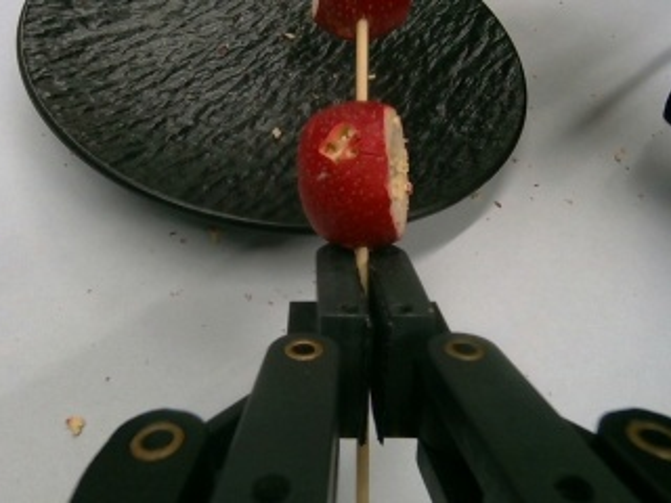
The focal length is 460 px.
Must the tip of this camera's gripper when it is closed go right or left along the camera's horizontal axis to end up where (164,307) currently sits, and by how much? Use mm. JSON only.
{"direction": "left", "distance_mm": 58}

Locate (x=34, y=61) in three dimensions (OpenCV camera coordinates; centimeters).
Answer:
(-10.7, -6.8, 15.5)

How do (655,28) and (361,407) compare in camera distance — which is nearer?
(361,407)

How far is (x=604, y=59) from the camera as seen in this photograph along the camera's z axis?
267 millimetres

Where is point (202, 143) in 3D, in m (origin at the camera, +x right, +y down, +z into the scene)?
(-0.048, -0.039, 0.162)

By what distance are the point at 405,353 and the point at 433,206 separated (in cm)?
8.6

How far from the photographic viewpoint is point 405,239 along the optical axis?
0.568ft

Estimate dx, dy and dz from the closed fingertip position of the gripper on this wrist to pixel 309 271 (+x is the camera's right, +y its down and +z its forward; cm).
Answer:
(-1.3, -0.1, 4.4)

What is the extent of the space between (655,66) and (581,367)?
21.1cm

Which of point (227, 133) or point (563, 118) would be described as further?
point (563, 118)

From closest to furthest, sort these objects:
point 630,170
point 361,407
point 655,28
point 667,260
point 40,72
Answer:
point 361,407 → point 40,72 → point 667,260 → point 630,170 → point 655,28

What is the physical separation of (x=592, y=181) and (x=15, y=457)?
0.777ft

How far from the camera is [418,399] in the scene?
0.077 m

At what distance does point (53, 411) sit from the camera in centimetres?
12.0

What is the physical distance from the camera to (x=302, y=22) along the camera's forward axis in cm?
21.8

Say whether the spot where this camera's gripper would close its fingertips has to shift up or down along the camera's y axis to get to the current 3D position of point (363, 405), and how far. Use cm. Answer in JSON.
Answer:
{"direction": "down", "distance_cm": 2.0}

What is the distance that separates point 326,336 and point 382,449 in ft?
0.196

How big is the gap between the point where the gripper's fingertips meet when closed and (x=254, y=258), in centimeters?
5.3

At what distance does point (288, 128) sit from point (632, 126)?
0.590 ft

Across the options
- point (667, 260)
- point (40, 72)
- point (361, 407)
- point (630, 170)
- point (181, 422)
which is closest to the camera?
point (181, 422)

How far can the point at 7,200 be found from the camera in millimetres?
150

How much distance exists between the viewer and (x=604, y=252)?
18.9cm

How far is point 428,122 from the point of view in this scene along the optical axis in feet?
0.626

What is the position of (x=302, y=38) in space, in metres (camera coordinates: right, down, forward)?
(-0.015, -0.100, 0.212)

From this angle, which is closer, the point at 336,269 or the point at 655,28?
the point at 336,269

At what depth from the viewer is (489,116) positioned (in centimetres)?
19.1

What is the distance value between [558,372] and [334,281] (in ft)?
0.354
